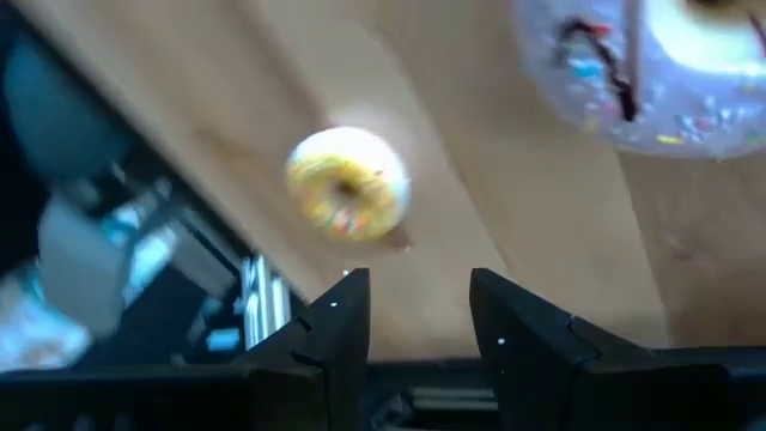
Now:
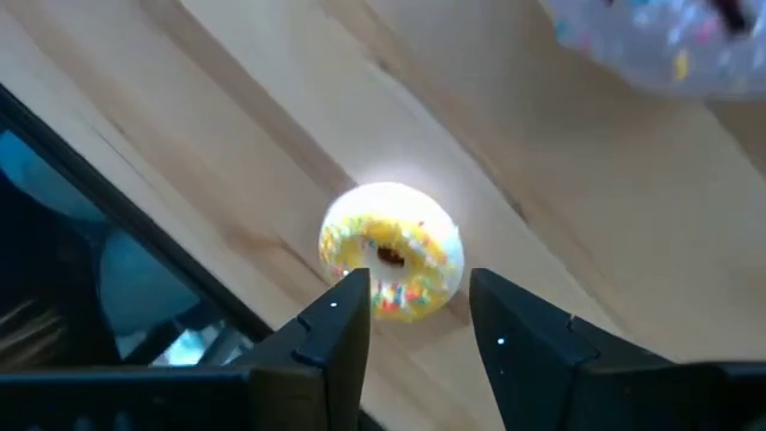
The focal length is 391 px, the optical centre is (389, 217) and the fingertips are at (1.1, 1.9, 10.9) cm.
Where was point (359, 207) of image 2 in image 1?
[330, 148]
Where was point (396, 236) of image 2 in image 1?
[357, 180]
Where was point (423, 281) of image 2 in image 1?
[371, 216]
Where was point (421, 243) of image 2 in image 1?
[377, 188]
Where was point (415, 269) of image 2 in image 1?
[367, 206]
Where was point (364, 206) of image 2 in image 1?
[334, 148]
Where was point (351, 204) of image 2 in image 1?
[323, 143]
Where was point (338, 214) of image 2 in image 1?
[309, 150]
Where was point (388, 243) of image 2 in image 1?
[348, 183]
